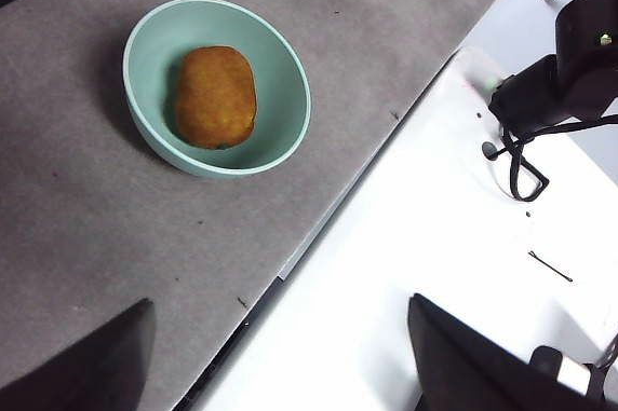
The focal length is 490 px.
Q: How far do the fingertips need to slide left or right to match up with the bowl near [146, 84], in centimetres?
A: 9.3 centimetres to the left
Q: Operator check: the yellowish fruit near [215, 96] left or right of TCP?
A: left
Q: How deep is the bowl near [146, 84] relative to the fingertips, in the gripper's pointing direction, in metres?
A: 0.229 metres
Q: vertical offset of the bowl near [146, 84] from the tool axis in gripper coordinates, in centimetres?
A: 2.3 centimetres up
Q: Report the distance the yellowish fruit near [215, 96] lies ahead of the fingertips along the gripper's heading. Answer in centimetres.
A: 20.6 centimetres
